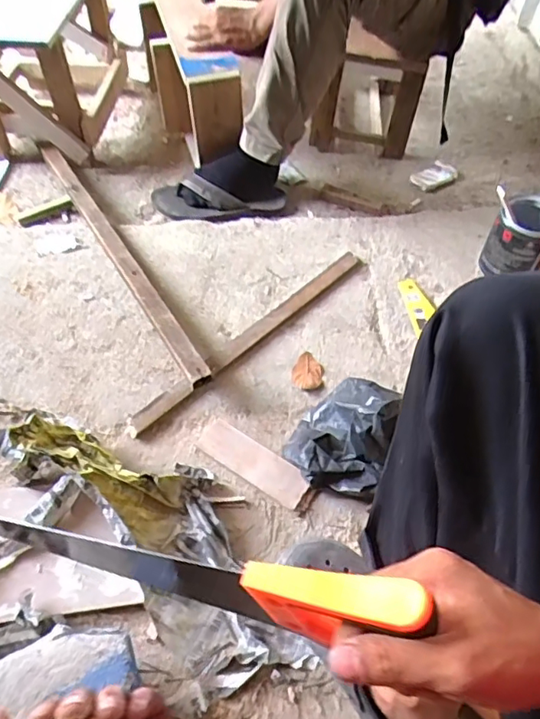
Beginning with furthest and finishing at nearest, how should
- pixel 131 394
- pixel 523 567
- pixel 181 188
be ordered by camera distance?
1. pixel 181 188
2. pixel 131 394
3. pixel 523 567

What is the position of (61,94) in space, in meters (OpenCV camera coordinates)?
(-0.406, -0.516, 1.167)

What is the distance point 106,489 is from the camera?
72.9 cm

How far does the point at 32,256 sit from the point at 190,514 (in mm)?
597

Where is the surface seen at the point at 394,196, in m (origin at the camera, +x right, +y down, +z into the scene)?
(0.277, -0.359, 1.270)

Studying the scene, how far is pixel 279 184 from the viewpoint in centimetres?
128.3

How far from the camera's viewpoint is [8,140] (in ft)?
4.271

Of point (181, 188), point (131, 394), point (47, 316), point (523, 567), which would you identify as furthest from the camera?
point (181, 188)

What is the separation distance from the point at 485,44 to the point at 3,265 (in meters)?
1.455

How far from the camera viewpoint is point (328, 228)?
1.133 meters

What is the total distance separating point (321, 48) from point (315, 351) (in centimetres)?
47.9

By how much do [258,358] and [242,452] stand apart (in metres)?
0.183

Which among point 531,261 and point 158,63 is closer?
point 531,261

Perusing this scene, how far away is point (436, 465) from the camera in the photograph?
1.243ft

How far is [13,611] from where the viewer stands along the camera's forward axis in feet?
2.236

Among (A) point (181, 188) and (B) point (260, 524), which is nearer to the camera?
(B) point (260, 524)

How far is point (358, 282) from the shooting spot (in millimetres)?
1033

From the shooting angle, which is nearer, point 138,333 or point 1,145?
point 138,333

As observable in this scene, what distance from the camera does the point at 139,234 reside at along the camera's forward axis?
1112 mm

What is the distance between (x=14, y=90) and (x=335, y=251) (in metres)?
0.680

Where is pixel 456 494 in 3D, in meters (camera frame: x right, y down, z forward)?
(0.128, 0.093, 0.379)

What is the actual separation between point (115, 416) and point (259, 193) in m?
0.634

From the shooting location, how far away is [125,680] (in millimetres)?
583
